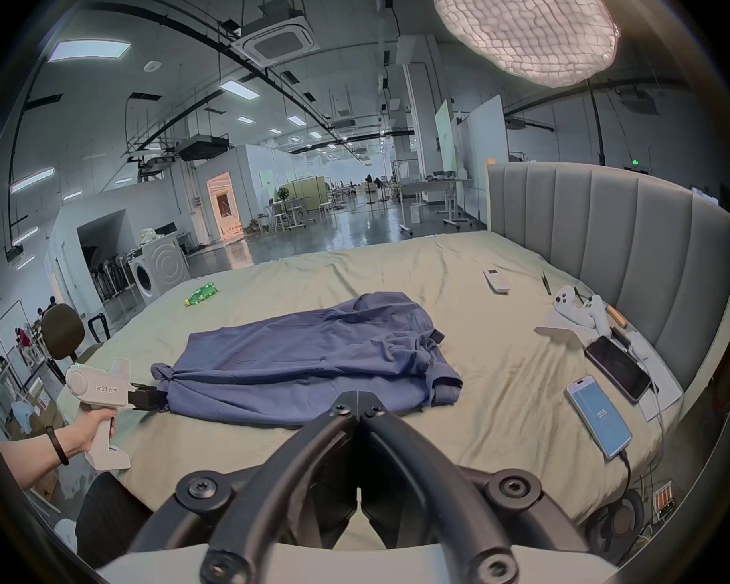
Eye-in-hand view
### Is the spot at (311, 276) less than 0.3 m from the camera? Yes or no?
no

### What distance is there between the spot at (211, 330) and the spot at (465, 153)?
4.232 m

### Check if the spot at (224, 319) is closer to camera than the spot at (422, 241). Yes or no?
yes

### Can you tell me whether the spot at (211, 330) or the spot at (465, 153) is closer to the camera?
the spot at (211, 330)

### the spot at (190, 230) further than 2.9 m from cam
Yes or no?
yes

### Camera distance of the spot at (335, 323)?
0.520 m

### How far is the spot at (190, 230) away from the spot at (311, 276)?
7.715 m

